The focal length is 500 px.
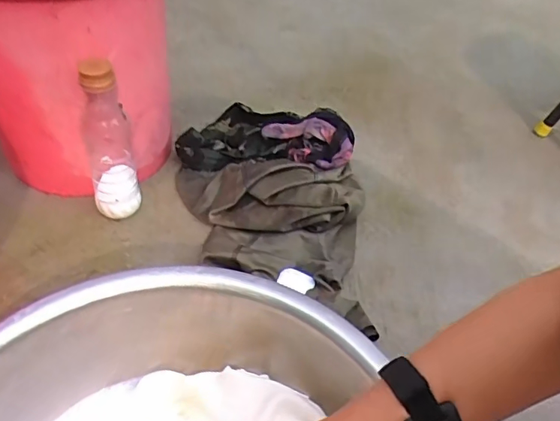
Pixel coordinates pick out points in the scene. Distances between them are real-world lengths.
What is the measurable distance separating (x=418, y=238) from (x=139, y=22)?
516 millimetres

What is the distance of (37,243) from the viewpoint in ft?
2.357

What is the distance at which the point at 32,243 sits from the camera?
71.9 centimetres

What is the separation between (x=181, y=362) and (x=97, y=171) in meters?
0.292

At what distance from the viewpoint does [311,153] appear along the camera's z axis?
808 millimetres

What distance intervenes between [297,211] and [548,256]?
408 millimetres

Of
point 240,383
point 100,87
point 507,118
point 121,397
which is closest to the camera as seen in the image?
point 240,383

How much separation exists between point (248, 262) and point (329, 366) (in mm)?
197

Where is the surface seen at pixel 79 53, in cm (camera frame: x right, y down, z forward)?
(-24.6, -19.3, 61.2)

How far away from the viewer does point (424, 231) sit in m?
0.806

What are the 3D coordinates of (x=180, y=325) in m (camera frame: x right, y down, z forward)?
(-0.110, 0.126, 0.549)

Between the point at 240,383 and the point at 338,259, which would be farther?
the point at 338,259

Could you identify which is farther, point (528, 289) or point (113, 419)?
point (113, 419)

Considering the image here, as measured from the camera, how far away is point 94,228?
0.740 m

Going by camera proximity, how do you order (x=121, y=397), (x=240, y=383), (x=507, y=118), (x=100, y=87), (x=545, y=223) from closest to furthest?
(x=240, y=383) < (x=121, y=397) < (x=100, y=87) < (x=545, y=223) < (x=507, y=118)

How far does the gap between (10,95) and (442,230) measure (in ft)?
2.173

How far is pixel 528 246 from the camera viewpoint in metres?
0.803

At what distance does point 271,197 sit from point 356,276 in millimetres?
170

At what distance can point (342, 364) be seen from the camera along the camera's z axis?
1.625ft

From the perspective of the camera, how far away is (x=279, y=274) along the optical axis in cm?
69.1

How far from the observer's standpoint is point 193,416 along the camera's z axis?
0.487 meters

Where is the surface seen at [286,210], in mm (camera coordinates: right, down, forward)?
(9, -1, 738)

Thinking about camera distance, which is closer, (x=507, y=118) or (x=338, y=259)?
(x=338, y=259)
